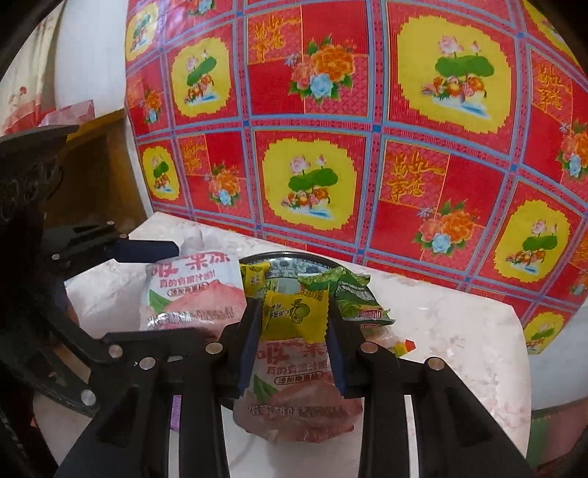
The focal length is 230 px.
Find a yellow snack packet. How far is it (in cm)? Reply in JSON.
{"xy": [298, 314], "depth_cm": 10.7}
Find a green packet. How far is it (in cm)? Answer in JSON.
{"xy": [358, 304], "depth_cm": 14.1}
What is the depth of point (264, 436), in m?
0.090
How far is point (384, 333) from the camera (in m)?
0.138
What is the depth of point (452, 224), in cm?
19.5
